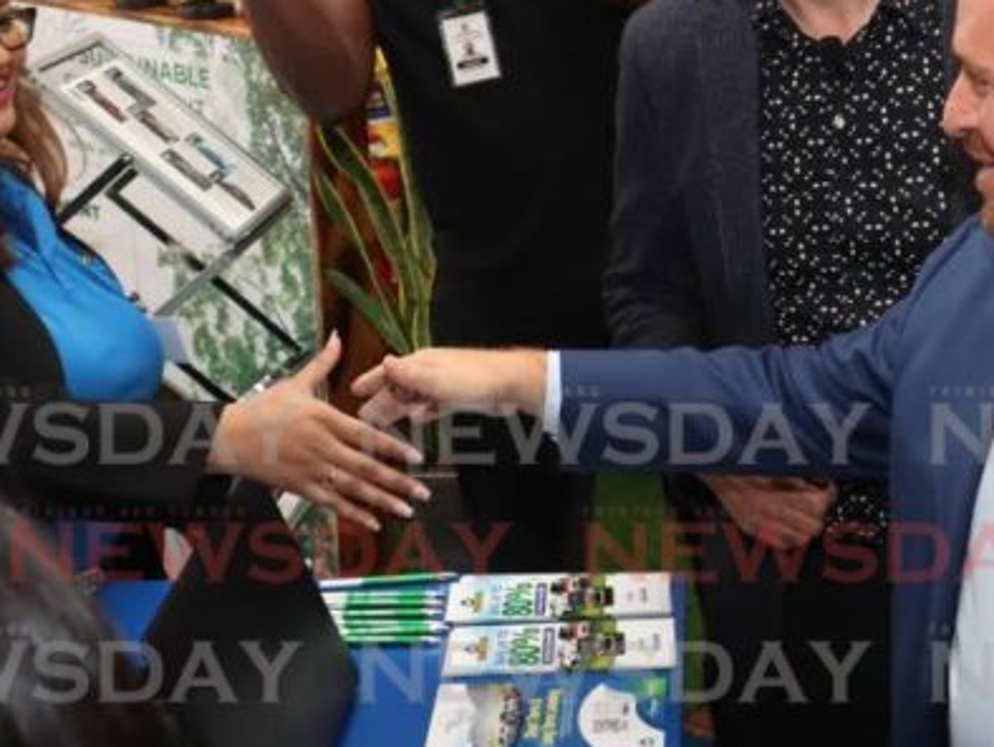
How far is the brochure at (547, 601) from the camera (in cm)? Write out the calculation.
Edges: (446, 600), (675, 596)
Physical size ~ 29.0 cm
Size in the image = sqrt((675 - 446)**2 + (600 - 596)**2) = 229 px
Focal length ~ 1810 px
Distance = focal length * physical size / size in the image = 1810 * 29.0 / 229 = 229.2 cm
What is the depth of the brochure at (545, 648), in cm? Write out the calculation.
Edges: (442, 652), (679, 644)
Physical size ~ 28.5 cm
Size in the image = sqrt((679 - 442)**2 + (652 - 644)**2) = 237 px
Distance = focal length * physical size / size in the image = 1810 * 28.5 / 237 = 217.7 cm
